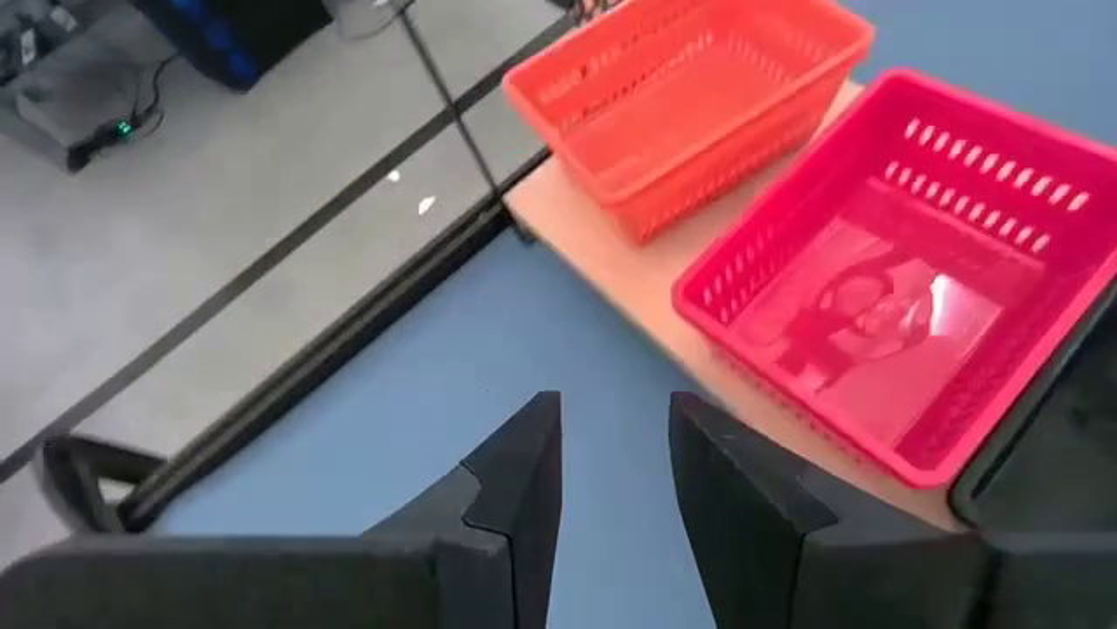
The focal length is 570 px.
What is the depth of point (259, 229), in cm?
167.8
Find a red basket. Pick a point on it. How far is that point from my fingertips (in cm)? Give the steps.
Where the fingertips would meet: at (615, 418), depth ≈ 11.0 cm
Red basket: at (894, 289), depth ≈ 26.4 cm
Forward = object depth - fingertip depth = 26.4 - 11.0 = 15.4 cm
Right of the fingertips ≈ 14.6 cm
Down from the fingertips ≈ -3.4 cm
Total distance = √(forward² + right² + down²) = √(15.4² + 14.6² + (-3.4)²) = 21.5 cm
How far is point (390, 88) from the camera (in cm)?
181.8
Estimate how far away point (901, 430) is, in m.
0.24
